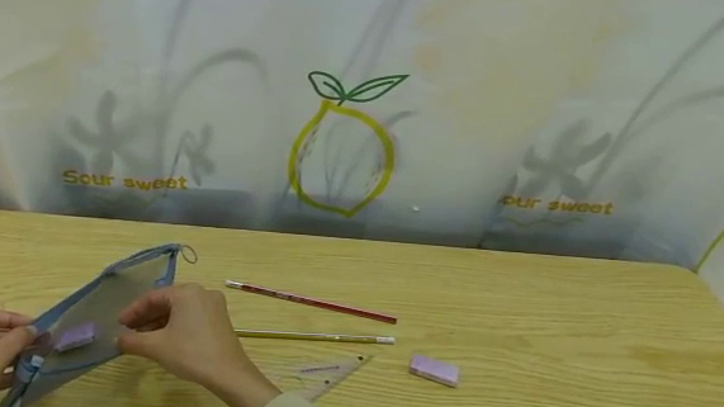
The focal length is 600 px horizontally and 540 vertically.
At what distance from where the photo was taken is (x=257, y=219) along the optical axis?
0.823m

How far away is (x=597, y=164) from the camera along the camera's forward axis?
32.58 inches

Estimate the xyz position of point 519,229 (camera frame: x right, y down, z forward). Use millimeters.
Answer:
(211, 39, 887)

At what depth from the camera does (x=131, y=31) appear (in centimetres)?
62.0

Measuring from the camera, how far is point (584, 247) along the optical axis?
0.917 m

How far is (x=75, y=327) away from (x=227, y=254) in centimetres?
19.3

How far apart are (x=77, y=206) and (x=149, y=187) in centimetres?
10.7

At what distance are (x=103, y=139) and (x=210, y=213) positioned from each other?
19.0 cm

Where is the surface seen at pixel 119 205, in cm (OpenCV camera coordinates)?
(-32.7, 0.5, 77.2)

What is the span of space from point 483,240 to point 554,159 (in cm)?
15.9

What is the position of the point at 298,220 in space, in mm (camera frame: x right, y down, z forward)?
(-88, 27, 840)

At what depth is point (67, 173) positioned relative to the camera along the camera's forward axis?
0.728m

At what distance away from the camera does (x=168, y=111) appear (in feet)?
2.277

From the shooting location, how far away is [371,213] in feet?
2.768

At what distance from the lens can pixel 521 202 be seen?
854 millimetres

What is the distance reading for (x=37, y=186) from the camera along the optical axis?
0.699 meters

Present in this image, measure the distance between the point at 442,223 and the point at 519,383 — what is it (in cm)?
29.4
